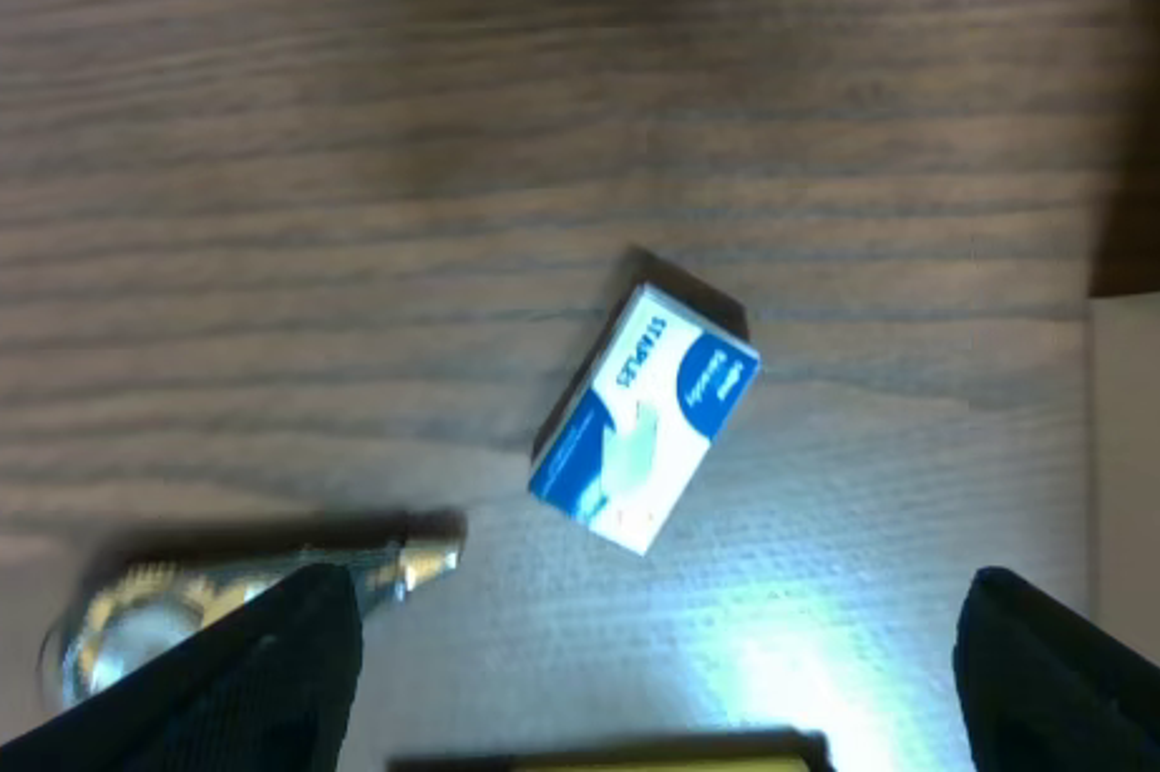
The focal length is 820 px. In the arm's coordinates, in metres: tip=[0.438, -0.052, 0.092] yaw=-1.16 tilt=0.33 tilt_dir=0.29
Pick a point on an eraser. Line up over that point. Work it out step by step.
Eraser: at (673, 370)
Where the gripper would land: (632, 425)
Gap right in the image ~ 0.009 m
Gap up in the image ~ 0.013 m
Image right, in the arm's axes = (cos(yaw), sin(yaw)) = (cos(-1.16), sin(-1.16)) = (0.399, -0.917)
Image up, in the arm's axes = (-sin(yaw), cos(yaw)) = (0.917, 0.399)
Move = gap right * image right + gap up * image up = 0.009 * (0.399, -0.917) + 0.013 * (0.917, 0.399) = (0.016, -0.003) m
Goal = tip + move = (0.438, -0.052) + (0.016, -0.003) = (0.454, -0.055) m
Distance to move = sqrt(0.016**2 + (-0.003)**2) = 0.016 m
Lined up to begin with (within 0.02 m)? 0.016 < 0.02, so yes
